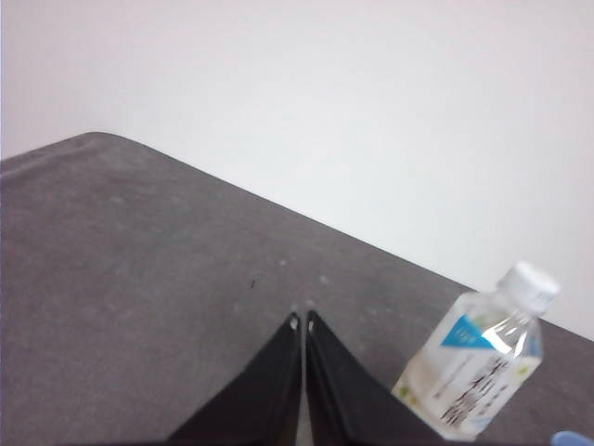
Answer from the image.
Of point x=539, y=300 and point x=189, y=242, point x=539, y=300 is higher.
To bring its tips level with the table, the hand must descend 0.218 m.
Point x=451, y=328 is 0.161 m above the table.
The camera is 0.289 m above the table.
